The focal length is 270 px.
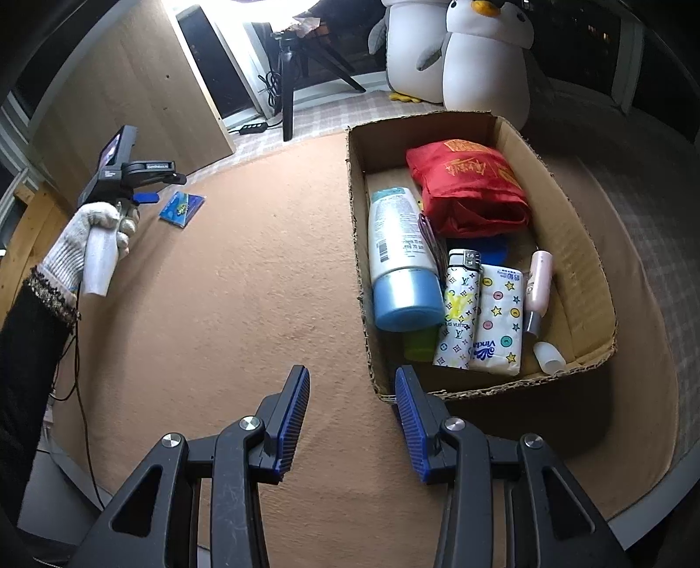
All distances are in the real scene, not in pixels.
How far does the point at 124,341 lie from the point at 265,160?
0.346m

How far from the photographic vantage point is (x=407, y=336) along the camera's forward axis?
169 millimetres

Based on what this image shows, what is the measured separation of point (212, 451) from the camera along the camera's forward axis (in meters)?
0.068

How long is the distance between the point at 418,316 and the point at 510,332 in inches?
2.58

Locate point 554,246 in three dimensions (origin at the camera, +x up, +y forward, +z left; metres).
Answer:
(0.048, 0.178, -0.172)

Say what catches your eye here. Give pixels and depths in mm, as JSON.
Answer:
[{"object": "cardboard box", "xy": [582, 262], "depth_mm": 145}, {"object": "bag", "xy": [468, 188], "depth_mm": 184}, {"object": "bottle", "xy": [400, 258], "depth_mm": 170}]

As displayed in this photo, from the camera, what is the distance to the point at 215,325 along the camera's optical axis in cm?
25.4

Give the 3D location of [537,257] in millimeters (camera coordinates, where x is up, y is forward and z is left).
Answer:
(37, 176, -148)

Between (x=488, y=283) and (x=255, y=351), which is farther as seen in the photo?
(x=255, y=351)

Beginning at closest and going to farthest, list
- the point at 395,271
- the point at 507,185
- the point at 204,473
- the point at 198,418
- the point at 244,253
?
1. the point at 204,473
2. the point at 395,271
3. the point at 507,185
4. the point at 198,418
5. the point at 244,253

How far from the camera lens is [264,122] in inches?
16.11

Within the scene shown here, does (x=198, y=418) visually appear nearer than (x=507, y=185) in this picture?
No

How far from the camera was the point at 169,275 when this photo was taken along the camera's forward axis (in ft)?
1.010

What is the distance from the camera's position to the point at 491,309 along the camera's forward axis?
161 millimetres

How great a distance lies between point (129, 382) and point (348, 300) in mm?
313

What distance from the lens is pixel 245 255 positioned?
28.1 centimetres

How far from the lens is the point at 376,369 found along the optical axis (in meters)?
0.146

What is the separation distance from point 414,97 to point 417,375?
42.7 centimetres
